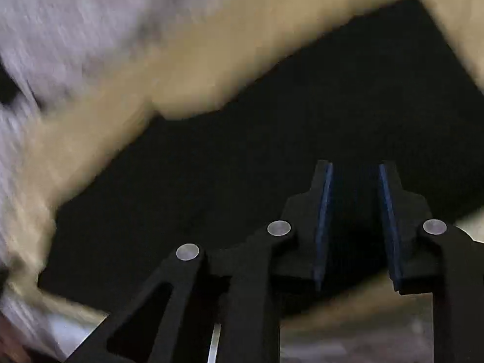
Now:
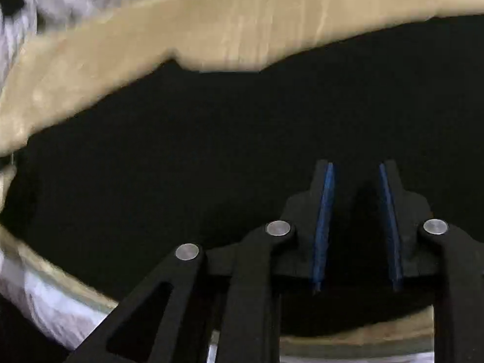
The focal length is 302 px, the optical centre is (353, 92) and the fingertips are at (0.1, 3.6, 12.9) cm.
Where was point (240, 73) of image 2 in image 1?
[215, 111]
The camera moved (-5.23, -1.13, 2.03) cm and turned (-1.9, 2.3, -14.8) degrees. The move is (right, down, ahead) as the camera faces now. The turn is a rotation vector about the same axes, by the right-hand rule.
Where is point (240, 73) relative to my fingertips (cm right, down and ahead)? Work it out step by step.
In image 1: (215, 111)
Lens distortion: too large to triangulate
Estimated depth ≈ 23.1 cm
Right of the camera ≈ -9.1 cm
Down from the camera ≈ -1.5 cm
Offset = (right, down, depth) - fingertips = (-9.1, -1.5, 23.1) - (0.1, 3.6, 12.9) = (-9.2, -5.1, 10.2) cm
Between the fingers? no
